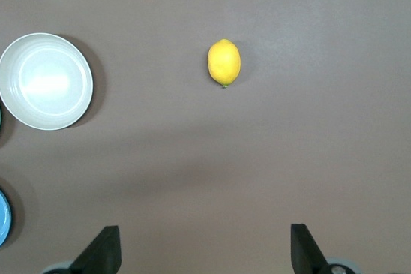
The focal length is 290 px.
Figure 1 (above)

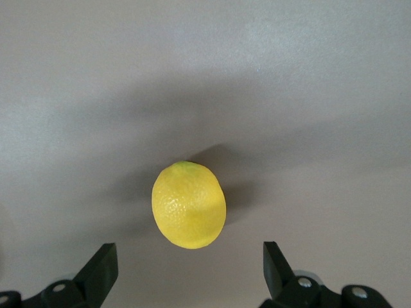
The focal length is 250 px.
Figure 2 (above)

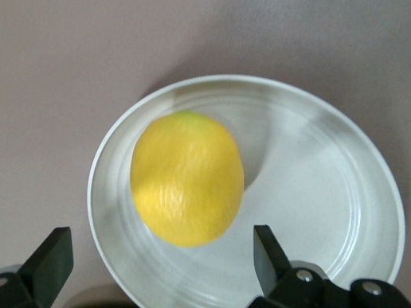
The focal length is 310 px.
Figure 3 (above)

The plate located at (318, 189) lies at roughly 19.2 cm from the camera.
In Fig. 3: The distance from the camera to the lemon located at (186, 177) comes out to 16.7 cm.
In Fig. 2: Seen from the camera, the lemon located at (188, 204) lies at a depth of 20.1 cm.
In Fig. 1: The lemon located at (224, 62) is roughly 6.5 cm across.
